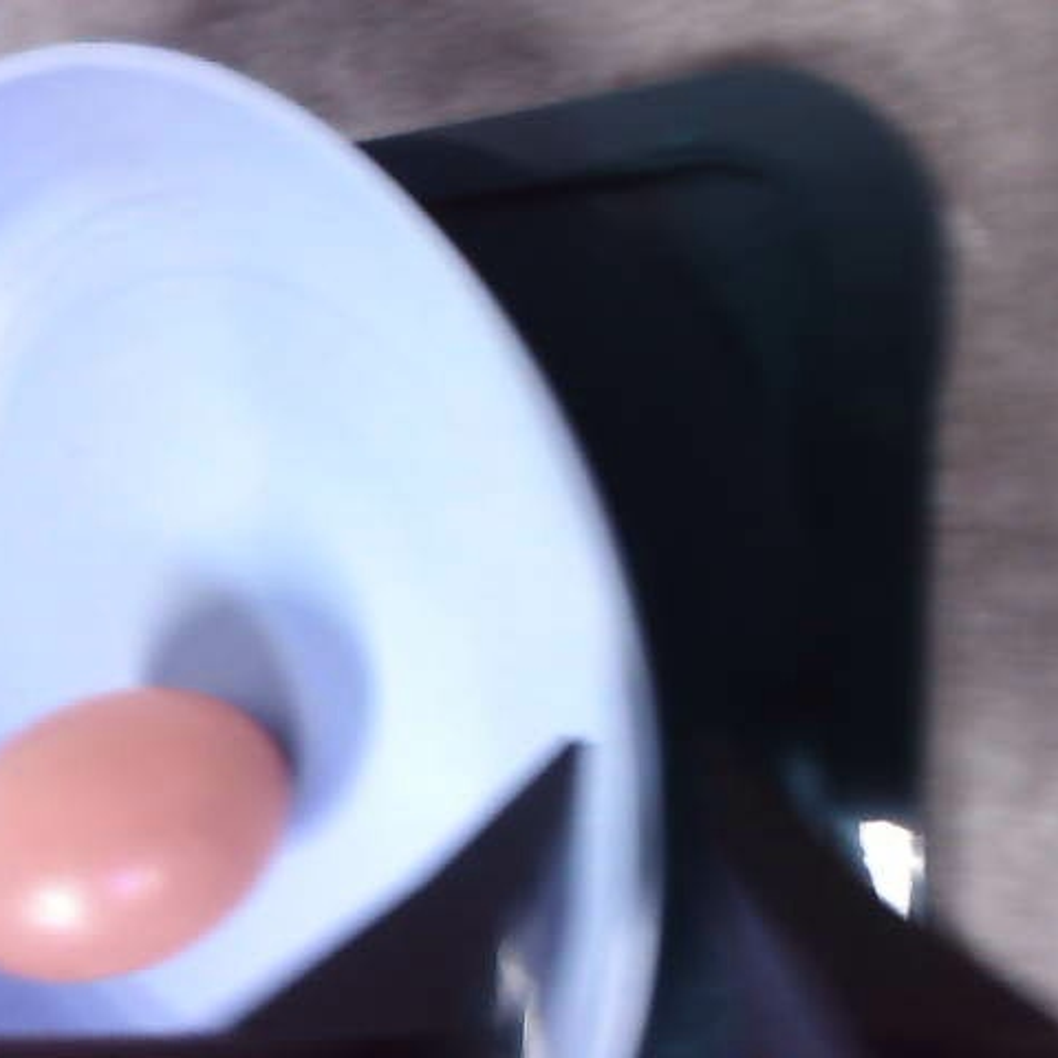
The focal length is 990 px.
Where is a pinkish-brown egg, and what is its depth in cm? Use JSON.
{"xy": [102, 827], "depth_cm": 14.6}
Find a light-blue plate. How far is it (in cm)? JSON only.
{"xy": [245, 329], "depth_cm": 15.3}
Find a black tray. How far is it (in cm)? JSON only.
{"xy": [796, 397], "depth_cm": 12.1}
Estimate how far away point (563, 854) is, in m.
0.09
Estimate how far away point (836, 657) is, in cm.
12.3
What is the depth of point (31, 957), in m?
0.15
